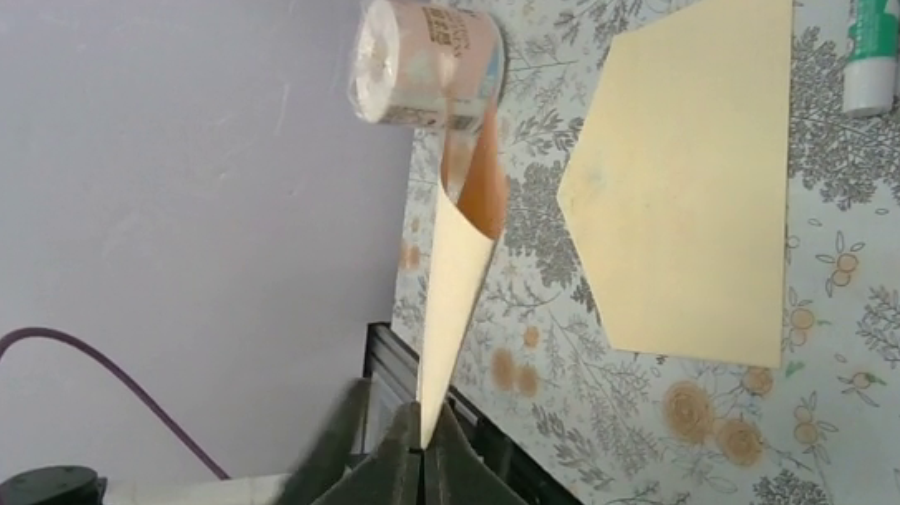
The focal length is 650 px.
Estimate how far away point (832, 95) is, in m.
0.325
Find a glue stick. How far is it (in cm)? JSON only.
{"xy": [867, 100], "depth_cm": 29.5}
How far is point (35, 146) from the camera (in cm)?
65.0
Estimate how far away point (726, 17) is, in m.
0.379
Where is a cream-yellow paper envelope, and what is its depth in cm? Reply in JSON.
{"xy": [675, 179], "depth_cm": 41.8}
